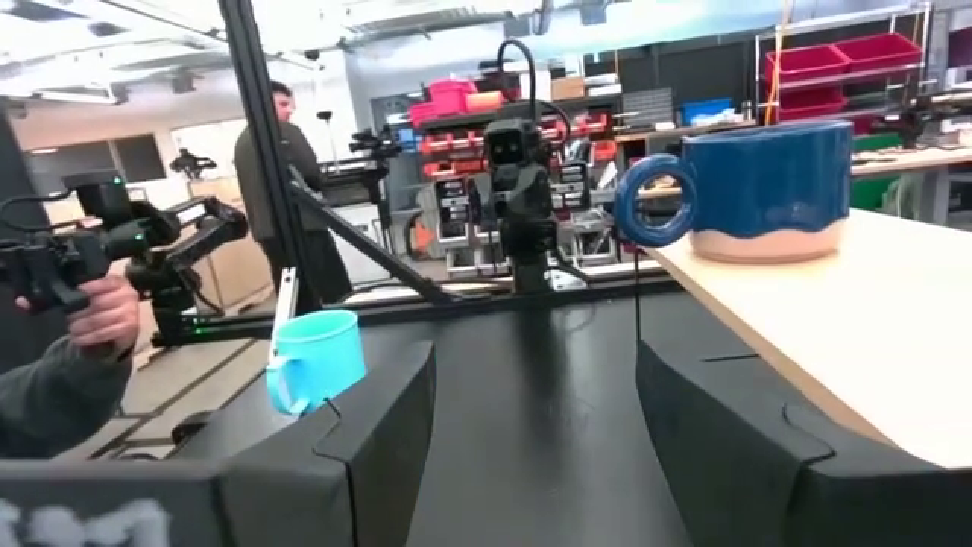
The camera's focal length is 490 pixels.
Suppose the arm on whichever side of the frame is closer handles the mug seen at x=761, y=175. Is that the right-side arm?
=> yes
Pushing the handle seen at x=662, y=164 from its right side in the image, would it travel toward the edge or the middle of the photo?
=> the middle
